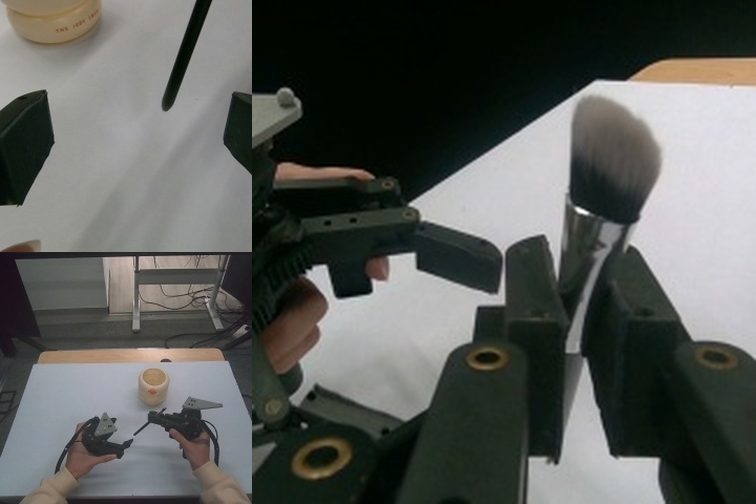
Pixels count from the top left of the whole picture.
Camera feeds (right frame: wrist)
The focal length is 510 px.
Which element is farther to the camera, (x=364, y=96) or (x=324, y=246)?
(x=364, y=96)

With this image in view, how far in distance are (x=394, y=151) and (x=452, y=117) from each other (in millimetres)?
166

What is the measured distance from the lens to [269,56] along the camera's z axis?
1.01 metres

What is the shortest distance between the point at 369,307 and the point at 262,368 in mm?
244

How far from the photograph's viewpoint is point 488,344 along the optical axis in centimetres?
7.4

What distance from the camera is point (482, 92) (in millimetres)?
1251

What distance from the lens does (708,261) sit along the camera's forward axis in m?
0.29

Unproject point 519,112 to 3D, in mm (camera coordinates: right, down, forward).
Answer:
(44, -363, 1319)

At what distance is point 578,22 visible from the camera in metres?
1.31

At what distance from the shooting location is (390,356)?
0.34m

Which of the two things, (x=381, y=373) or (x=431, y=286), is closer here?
(x=381, y=373)

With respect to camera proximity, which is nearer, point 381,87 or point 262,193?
point 262,193

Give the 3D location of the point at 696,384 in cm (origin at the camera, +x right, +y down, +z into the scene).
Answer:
(2.5, 1.7, 6.4)

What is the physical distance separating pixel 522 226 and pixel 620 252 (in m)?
0.33

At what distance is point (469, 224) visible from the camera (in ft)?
1.48

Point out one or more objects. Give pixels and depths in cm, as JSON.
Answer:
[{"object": "brush", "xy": [605, 177], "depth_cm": 7.0}]

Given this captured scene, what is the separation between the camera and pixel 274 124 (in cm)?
16.5
